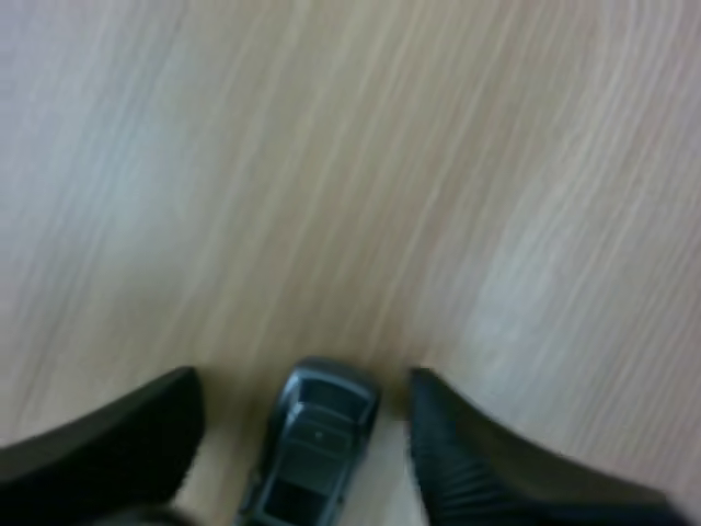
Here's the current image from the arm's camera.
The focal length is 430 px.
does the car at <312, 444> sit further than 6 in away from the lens No
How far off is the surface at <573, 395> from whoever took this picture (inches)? 4.2
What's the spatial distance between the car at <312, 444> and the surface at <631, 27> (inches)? 4.4
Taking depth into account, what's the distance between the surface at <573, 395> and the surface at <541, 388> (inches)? 0.3
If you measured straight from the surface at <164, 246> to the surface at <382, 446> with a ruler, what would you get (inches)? 2.8
